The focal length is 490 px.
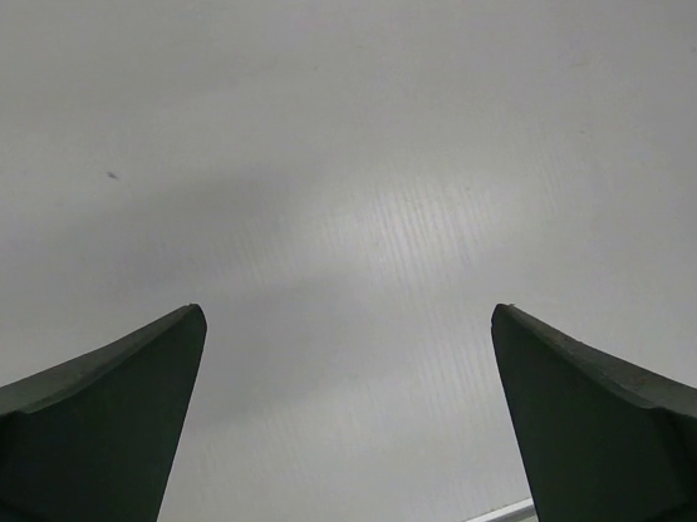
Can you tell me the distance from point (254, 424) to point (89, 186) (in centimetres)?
17.1

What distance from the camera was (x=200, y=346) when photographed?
0.147 meters

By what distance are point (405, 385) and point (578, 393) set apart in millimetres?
225

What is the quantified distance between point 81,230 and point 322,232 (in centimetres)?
14.0

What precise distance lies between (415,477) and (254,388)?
0.390ft

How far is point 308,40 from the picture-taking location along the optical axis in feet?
0.974

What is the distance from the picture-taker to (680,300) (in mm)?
335

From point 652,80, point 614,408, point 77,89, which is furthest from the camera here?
point 652,80

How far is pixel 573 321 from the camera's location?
32.6cm

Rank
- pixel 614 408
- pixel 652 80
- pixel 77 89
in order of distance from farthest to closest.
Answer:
pixel 652 80 > pixel 77 89 > pixel 614 408

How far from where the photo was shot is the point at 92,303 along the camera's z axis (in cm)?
28.7

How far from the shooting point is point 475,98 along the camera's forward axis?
0.311 meters

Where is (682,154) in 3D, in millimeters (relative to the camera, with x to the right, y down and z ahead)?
(228, -72, 331)

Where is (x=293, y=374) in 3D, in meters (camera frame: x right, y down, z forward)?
(-0.034, 0.070, 0.303)

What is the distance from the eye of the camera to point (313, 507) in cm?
30.8

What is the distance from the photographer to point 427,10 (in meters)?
0.305

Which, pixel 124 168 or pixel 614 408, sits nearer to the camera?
pixel 614 408

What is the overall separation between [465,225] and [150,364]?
23.9 cm

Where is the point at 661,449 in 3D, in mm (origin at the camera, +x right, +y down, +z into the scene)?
(44, 27, 69)

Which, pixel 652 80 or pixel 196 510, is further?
pixel 652 80

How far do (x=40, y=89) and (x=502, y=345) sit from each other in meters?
0.287

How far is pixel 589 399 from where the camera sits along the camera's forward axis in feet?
0.294
